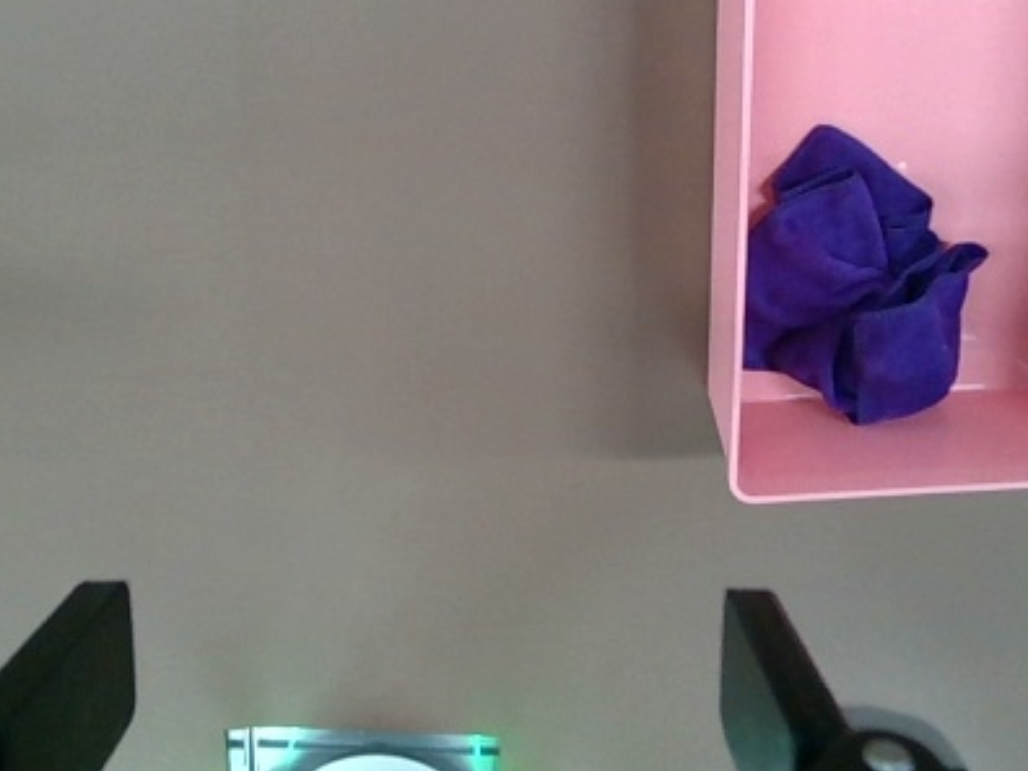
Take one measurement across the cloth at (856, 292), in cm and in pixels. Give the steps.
True size ≈ 13.6 cm
Edges: (807, 386), (912, 186)
Apparent size = sqrt((912 - 807)^2 + (386 - 186)^2) = 226 px
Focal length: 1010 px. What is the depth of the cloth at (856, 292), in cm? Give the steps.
Distance from the camera = focal length * true size / apparent size = 1010 * 13.6 / 226 = 60.8 cm
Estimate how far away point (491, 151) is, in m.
0.592
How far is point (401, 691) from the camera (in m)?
0.718
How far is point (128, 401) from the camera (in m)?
0.638
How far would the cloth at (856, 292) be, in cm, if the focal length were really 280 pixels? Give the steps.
Distance from the camera = focal length * true size / apparent size = 280 * 13.6 / 226 = 16.8 cm
